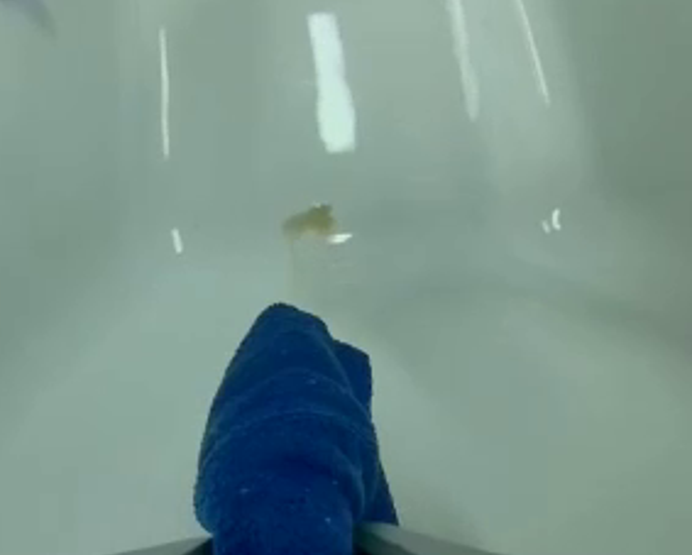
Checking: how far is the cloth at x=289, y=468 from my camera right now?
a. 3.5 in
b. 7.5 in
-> a
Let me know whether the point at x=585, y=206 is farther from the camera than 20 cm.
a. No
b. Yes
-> b
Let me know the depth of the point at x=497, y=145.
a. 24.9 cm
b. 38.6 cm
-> b
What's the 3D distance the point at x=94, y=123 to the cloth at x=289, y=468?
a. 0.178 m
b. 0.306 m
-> b
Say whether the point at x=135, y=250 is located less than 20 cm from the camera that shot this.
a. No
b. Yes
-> a
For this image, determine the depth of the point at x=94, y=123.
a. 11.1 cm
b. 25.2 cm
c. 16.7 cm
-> b
